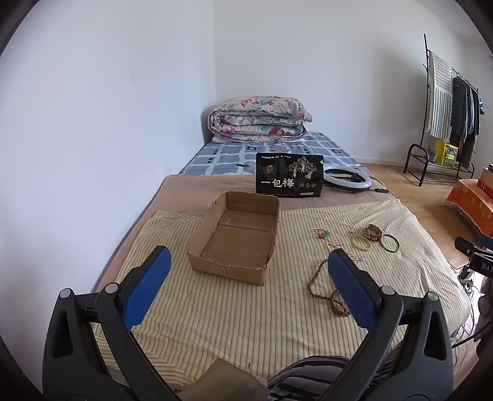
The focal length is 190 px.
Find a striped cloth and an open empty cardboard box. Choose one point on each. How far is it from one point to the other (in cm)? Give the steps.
Striped cloth: pixel (246, 315), depth ≈ 29.9 cm
Open empty cardboard box: pixel (236, 236), depth ≈ 47.9 cm
Offset across the image ≈ 11.8 cm
Depth offset = 47.9 − 29.9 = 18.0 cm
Distance = √(offset across the image² + depth offset²) = √(11.8² + 18.0²) = 21.5 cm
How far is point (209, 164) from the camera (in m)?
0.979
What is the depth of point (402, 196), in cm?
122.1
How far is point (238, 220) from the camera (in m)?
0.536
